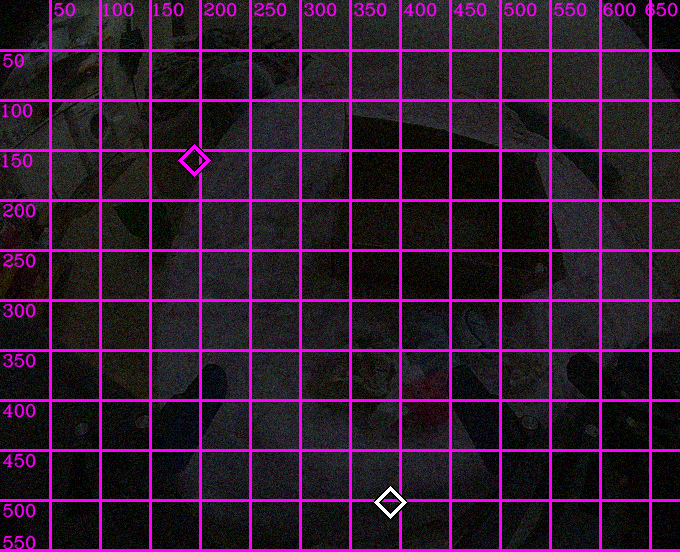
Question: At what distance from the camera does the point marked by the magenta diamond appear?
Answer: roughly 27.1 inches

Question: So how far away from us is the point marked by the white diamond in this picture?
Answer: roughly 6.1 inches

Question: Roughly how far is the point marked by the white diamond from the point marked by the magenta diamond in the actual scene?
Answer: roughly 37.1 inches

